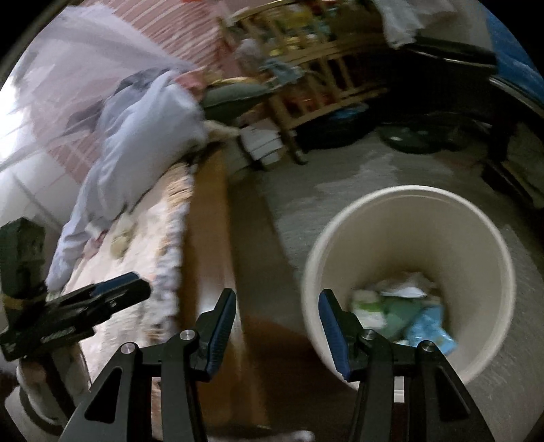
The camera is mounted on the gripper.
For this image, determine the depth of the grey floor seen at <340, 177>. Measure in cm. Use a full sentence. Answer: From where the picture was taken, the grey floor seen at <340, 177> is about 84.4 cm away.
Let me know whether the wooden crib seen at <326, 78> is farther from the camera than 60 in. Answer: no
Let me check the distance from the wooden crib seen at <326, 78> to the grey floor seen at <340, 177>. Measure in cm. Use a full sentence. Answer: Measured in 3D, the distance from the wooden crib seen at <326, 78> to the grey floor seen at <340, 177> is 47.2 cm.
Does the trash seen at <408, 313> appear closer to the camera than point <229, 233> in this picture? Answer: no
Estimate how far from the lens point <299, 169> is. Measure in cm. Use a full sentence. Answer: Point <299, 169> appears at a camera distance of 99.3 cm.
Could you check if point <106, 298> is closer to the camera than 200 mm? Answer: yes
